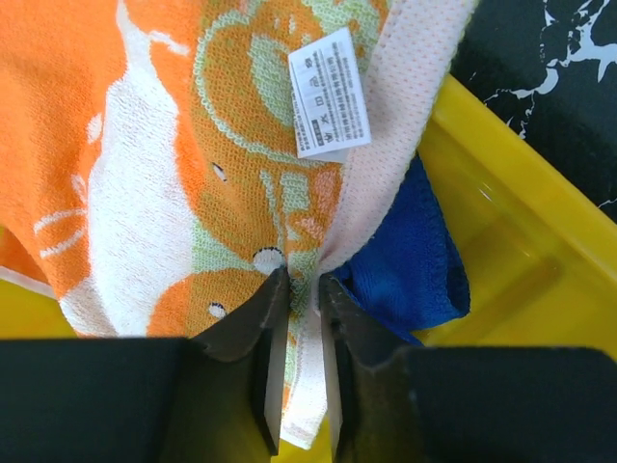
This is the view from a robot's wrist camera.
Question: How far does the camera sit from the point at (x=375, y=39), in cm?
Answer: 10.1 cm

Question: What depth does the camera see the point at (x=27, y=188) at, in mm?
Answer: 195 mm

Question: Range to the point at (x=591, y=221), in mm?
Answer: 102 mm

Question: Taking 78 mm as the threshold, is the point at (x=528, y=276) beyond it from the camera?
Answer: yes

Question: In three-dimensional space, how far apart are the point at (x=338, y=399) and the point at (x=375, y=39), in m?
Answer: 0.092 m

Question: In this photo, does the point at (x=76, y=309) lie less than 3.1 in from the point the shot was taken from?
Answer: no

